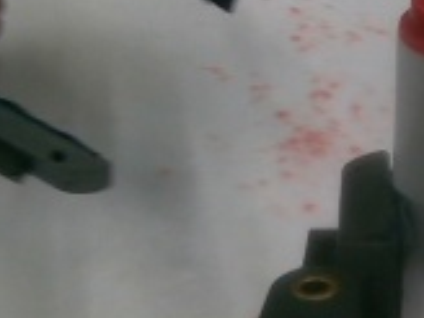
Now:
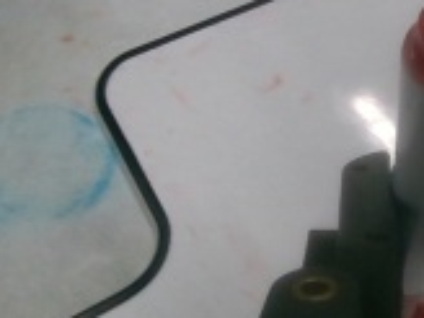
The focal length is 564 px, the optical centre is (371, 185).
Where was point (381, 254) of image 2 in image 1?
on the gripper
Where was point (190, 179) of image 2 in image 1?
out of view
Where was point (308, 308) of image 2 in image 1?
on the gripper
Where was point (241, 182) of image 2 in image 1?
out of view
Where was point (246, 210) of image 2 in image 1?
out of view
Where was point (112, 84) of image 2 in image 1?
out of view
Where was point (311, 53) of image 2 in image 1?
out of view
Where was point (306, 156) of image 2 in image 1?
out of view
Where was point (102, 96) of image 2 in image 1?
out of view
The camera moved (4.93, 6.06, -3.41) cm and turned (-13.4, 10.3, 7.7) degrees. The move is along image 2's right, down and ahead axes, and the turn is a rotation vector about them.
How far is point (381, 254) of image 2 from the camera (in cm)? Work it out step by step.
Match in image 1: it moves with the camera, so can't triangulate
Estimated depth ~ 7.8 cm
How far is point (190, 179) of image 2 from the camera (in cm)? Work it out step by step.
Match in image 1: out of view, so can't triangulate
Estimated depth ~ 17.8 cm
